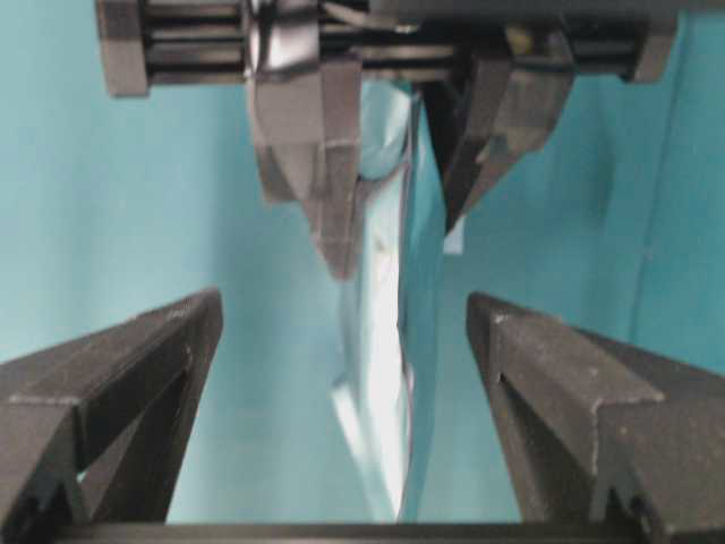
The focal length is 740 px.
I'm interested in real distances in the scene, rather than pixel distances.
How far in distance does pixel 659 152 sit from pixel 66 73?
0.813 feet

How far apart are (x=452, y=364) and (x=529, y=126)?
157 millimetres

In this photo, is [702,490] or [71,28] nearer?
[702,490]

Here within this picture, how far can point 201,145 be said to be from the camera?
0.298 meters

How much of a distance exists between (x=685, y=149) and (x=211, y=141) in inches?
8.02

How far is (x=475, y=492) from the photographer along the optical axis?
35.9 cm

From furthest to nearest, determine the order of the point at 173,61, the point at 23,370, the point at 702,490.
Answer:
the point at 173,61 > the point at 23,370 > the point at 702,490

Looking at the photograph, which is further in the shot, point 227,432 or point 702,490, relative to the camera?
point 227,432

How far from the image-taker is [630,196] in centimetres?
32.4

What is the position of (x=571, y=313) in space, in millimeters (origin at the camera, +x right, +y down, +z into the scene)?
(98, 14, 337)

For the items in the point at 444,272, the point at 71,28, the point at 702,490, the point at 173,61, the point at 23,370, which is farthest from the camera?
the point at 444,272

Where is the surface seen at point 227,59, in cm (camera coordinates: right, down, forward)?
(-3.4, -5.8, 19.1)

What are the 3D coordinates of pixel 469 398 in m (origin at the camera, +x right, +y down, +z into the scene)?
(0.052, 0.054, 0.344)

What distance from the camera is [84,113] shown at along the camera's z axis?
29.0 centimetres

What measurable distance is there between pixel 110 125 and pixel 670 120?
234mm

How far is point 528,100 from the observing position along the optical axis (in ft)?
0.651

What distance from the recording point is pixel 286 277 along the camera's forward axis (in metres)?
0.318

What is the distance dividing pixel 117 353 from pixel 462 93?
0.431ft

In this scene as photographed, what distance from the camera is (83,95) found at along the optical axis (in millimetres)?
288

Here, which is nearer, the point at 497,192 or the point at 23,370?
the point at 23,370

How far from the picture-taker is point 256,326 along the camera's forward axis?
1.059 ft

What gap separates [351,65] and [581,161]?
0.164 m

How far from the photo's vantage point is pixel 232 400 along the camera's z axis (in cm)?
33.2
